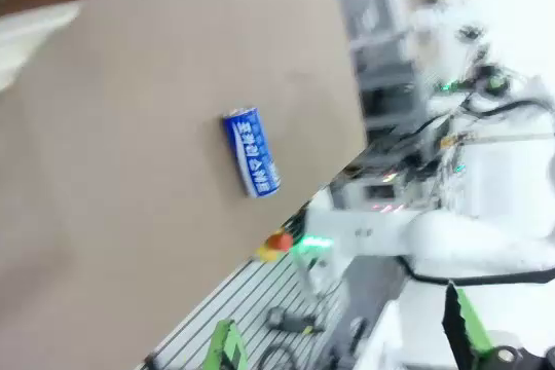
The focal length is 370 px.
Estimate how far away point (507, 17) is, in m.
3.01
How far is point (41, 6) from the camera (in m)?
0.13
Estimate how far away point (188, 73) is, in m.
0.46
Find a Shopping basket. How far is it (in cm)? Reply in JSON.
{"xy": [25, 30], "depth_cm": 14.6}
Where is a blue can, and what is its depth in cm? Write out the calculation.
Location: (253, 152)
Edges: (238, 111), (265, 197)
Span in pixels = √((265 - 238)² + (197 - 111)²) = 90 px
True span ≈ 13.3 cm
Distance = focal length × true span / span in pixels = 370 × 13.3 / 90 = 54.7 cm
